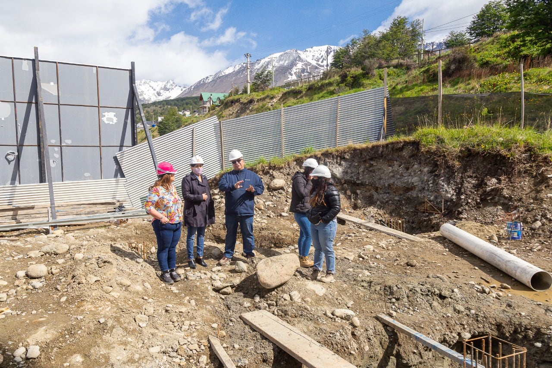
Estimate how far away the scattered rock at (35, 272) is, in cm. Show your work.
Endpoints: (26, 271), (48, 271)
Real size ~ 29.1 cm
Size in the image = 48 - 26 = 22 px
Focal length ~ 330 px
Depth = focal length * real size / size in the image = 330 * 29.1 / 22 = 436.5 cm
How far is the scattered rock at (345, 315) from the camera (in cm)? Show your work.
Endpoints: (332, 311), (355, 316)
Real size ~ 28.7 cm
Size in the image = sqrt((355 - 332)**2 + (316 - 311)**2) = 24 px
Depth = focal length * real size / size in the image = 330 * 28.7 / 24 = 394.6 cm
